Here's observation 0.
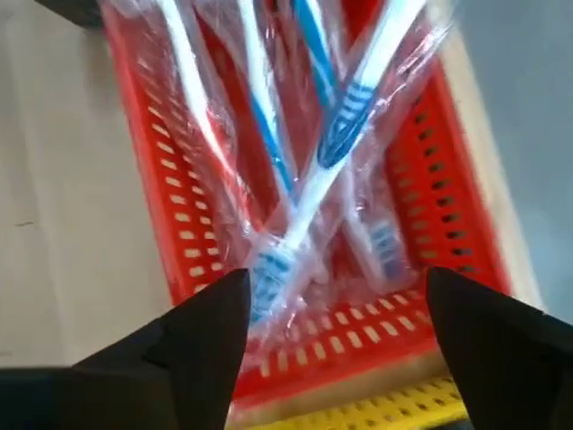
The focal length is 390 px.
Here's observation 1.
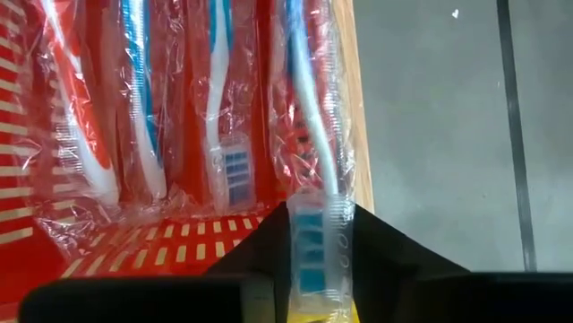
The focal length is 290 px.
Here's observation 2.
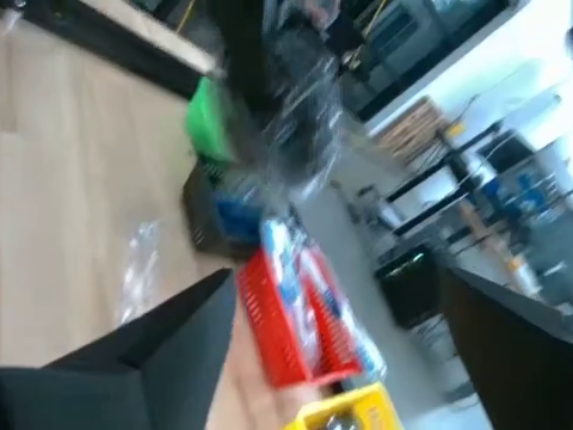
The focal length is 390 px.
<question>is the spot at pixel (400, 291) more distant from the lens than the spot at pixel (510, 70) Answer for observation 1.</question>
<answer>no</answer>
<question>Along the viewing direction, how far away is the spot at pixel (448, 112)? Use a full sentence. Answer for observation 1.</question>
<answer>Relative to the camera, the spot at pixel (448, 112) sits at a depth of 1.266 m.</answer>
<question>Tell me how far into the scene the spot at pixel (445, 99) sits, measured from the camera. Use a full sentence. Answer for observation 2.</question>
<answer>The scene depth at the spot at pixel (445, 99) is 4.839 m.</answer>
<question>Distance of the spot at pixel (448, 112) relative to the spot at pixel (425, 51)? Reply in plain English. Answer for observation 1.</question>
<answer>Straight-line distance, the spot at pixel (425, 51) to the spot at pixel (448, 112): 0.280 m.</answer>
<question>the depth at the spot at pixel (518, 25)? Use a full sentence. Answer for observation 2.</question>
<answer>The z-distance from the camera to the spot at pixel (518, 25) is 4.254 m.</answer>
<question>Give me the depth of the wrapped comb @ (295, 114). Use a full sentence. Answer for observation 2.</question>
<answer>From the lens, the wrapped comb @ (295, 114) is about 0.222 m away.</answer>
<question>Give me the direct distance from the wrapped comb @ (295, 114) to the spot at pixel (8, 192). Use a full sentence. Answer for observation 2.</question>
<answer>The 3D distance between the wrapped comb @ (295, 114) and the spot at pixel (8, 192) comes to 0.236 m.</answer>
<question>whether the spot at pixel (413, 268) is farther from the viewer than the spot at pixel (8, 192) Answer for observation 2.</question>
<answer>yes</answer>
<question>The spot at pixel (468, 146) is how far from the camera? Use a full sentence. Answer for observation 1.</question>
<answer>Along the camera's viewing axis, the spot at pixel (468, 146) is 1.293 m out.</answer>
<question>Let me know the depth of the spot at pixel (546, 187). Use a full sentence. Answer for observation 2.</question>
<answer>The range from the camera to the spot at pixel (546, 187) is 3.570 m.</answer>
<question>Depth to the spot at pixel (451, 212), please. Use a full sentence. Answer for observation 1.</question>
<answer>Along the camera's viewing axis, the spot at pixel (451, 212) is 1.255 m out.</answer>
